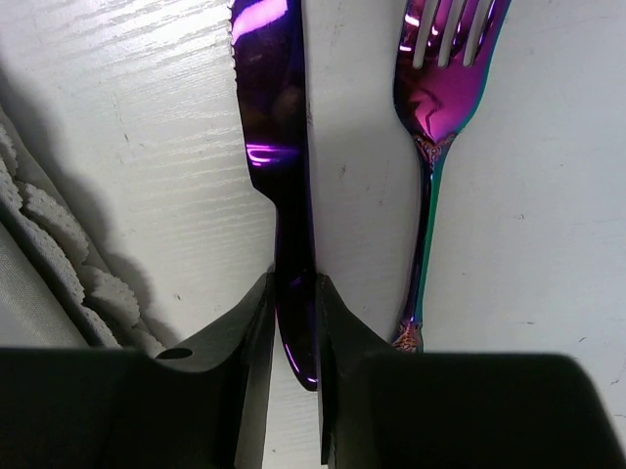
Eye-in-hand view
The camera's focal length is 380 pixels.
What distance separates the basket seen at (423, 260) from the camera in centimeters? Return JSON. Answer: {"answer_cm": null}
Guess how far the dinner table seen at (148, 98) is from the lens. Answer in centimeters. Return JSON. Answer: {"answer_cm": 11.4}
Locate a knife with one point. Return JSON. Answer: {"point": [276, 147]}
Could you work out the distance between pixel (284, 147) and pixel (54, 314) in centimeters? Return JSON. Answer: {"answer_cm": 9.6}
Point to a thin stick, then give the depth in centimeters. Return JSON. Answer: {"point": null, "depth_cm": null}
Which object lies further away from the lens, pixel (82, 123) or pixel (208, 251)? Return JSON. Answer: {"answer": "pixel (208, 251)"}
